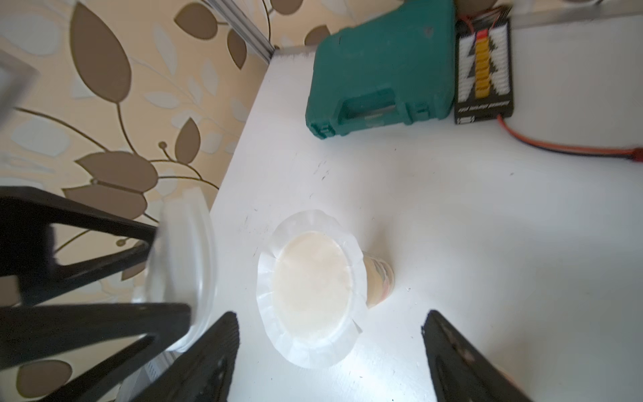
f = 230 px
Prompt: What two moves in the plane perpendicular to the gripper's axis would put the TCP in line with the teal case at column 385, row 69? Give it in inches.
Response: 3.5 in right and 3.8 in up

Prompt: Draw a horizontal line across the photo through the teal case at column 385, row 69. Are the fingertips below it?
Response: yes

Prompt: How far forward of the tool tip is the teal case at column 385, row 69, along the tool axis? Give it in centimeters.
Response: about 33.8 cm

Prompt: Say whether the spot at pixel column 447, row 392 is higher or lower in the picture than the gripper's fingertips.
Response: lower

